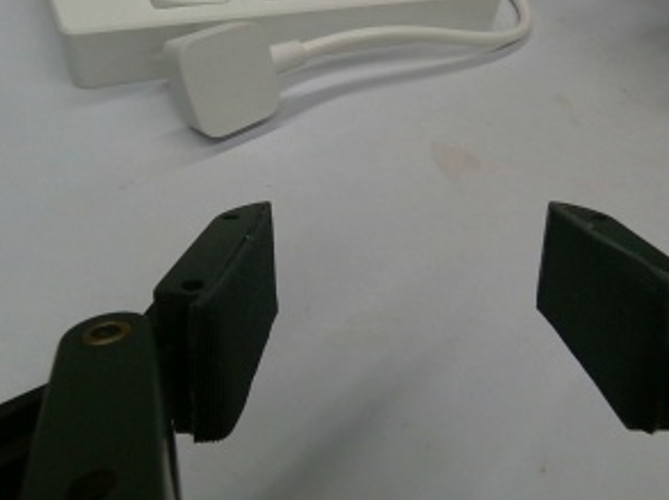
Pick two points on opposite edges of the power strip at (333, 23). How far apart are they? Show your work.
Actual size ≈ 20.5 cm
Endpoints: (58, 23), (489, 23)
Size in the image = 489 - 58 = 431 px
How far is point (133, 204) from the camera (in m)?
0.166
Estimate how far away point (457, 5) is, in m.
0.254
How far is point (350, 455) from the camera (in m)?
0.133
